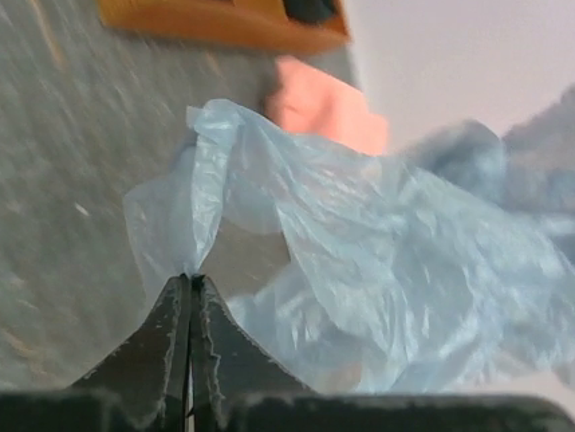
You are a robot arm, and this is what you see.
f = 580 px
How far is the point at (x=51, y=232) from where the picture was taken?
approx. 27.8 cm

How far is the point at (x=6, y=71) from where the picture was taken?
approx. 27.0 cm

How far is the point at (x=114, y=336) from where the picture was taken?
approx. 30.3 cm

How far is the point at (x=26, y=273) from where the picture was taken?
approx. 25.9 cm

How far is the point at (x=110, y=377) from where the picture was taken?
approx. 7.9 cm

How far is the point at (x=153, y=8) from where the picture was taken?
approx. 34.1 cm

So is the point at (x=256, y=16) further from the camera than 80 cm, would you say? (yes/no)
no

